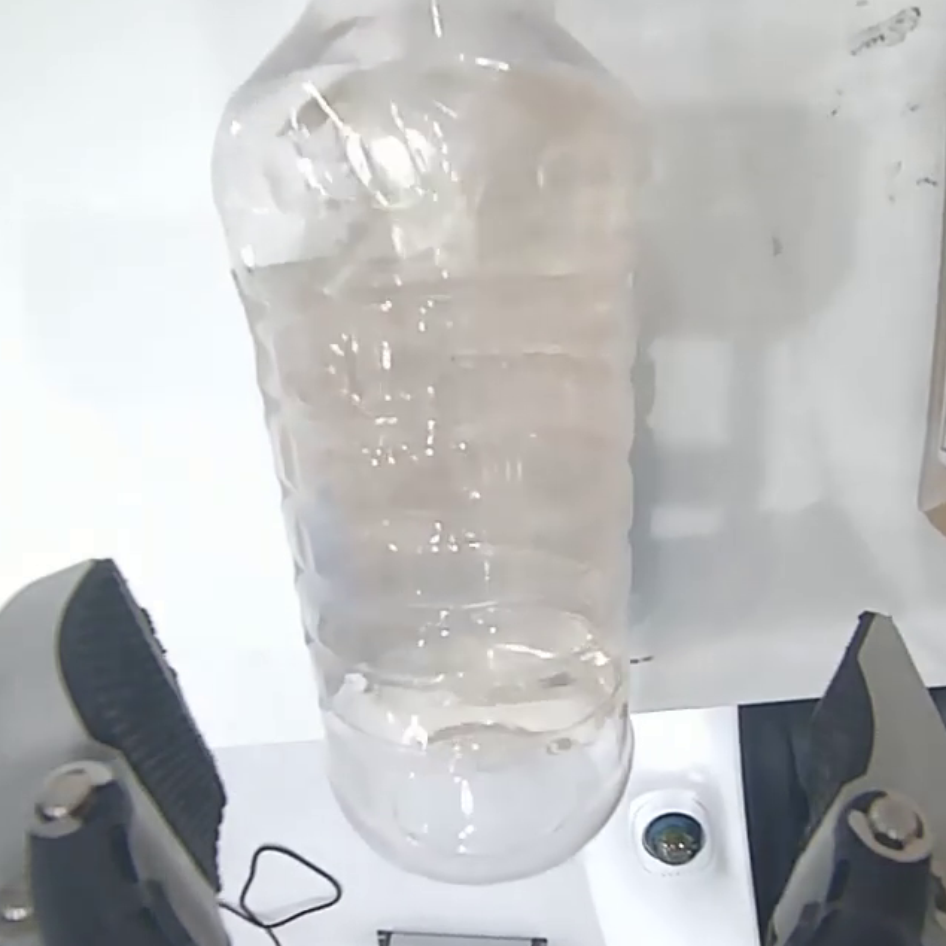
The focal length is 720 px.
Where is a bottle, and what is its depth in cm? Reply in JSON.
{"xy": [426, 175], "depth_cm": 9.2}
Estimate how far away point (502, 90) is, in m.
0.089
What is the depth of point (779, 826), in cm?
57.1
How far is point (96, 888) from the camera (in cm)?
7.4
